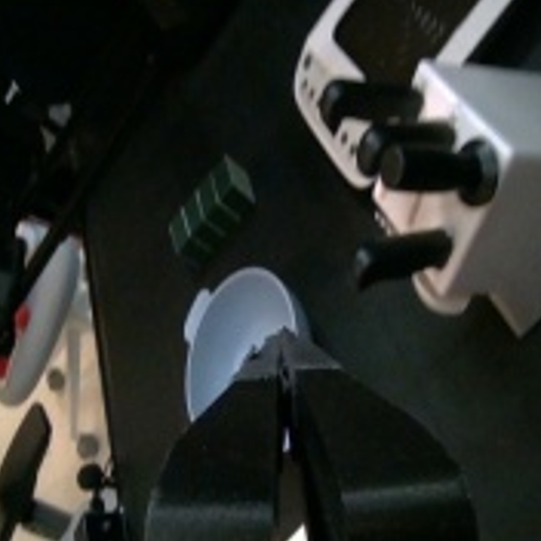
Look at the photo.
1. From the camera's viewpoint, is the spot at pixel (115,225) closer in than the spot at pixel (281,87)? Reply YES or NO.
NO
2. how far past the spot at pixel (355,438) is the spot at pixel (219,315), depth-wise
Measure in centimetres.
The gap is 35.5 cm.
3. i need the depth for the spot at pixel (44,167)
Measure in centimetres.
Looks like 70.6 cm.
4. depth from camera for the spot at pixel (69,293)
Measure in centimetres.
114.0 cm from the camera.
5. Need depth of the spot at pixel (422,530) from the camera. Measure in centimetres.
I'd say 7.0 cm.
